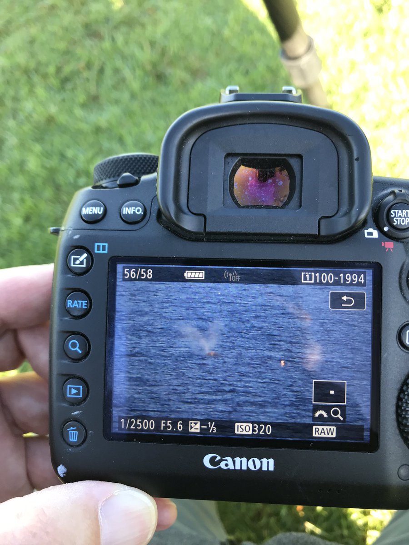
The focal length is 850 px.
Prompt: how far between the camera viewfinder eyecup at <271, 138> and the camera rear lcd screen at <243, 354>
A. 0.056 meters
B. 0.027 meters
C. 0.013 meters
Response: A

Prompt: Give me the range from the camera to the camera viewfinder eyecup.
A. 0.699 meters
B. 0.221 meters
C. 0.393 meters
Response: B

Prompt: how far away is the canon logo from the camera in this shot
A. 0.754 meters
B. 0.221 meters
C. 1.391 meters
D. 0.409 meters
Response: B

Prompt: The canon logo at <238, 463> is how far from pixel <138, 347>?
A. 0.065 meters
B. 0.015 meters
C. 0.025 meters
D. 0.040 meters
Response: D

Prompt: Could you estimate how far the camera rear lcd screen is from the camera?
A. 0.101 meters
B. 0.220 meters
Response: B

Prompt: Check: pixel <138, 347> nearer than 0.5 meters to camera?
A. No
B. Yes
Response: B

Prompt: What's the camera depth reading for pixel <265, 273>?
A. 0.336 meters
B. 0.221 meters
Response: B

Prompt: Not the pixel distance, the real one: how far is pixel <183, 269> from pixel <265, 273>?
A. 0.093 meters
B. 0.045 meters
C. 0.010 meters
D. 0.021 meters
Response: D

